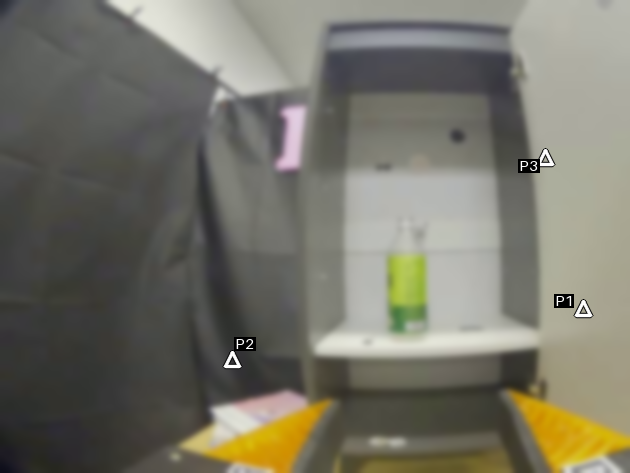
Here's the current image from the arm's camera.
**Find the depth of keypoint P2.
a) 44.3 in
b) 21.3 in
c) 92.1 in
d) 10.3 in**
a) 44.3 in

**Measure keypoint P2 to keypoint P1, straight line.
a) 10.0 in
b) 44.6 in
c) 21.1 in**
b) 44.6 in

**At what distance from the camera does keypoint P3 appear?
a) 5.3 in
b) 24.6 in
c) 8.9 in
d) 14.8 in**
d) 14.8 in

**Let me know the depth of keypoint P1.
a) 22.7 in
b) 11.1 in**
b) 11.1 in

